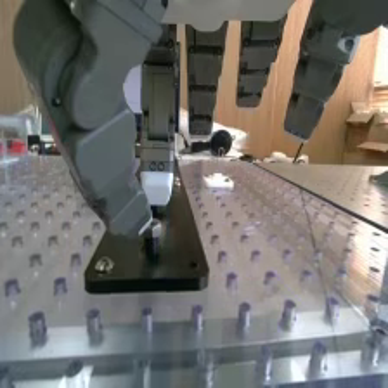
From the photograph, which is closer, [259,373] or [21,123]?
[259,373]

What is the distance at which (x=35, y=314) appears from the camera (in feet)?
0.359

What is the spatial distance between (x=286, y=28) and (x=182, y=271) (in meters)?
3.182

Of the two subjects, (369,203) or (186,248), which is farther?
(369,203)

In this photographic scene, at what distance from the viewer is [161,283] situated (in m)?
0.129

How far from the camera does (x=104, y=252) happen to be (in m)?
0.148

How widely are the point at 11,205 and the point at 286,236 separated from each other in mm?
267

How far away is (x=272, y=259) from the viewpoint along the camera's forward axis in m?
0.168

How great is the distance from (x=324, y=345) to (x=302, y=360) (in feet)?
0.046

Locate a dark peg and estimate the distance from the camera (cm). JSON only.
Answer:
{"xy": [151, 250], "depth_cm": 14.9}

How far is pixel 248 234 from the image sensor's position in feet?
0.661

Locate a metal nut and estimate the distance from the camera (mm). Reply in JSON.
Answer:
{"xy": [155, 229], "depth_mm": 148}

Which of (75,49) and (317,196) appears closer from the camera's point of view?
(75,49)

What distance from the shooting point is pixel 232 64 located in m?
2.661

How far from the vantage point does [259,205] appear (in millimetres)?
276

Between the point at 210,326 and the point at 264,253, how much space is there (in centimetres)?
7.8

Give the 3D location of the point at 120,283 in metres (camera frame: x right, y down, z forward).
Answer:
(-0.040, 0.036, 0.126)

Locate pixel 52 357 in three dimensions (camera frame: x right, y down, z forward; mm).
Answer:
(-57, 49, 93)

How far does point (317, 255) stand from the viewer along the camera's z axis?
17.6 centimetres
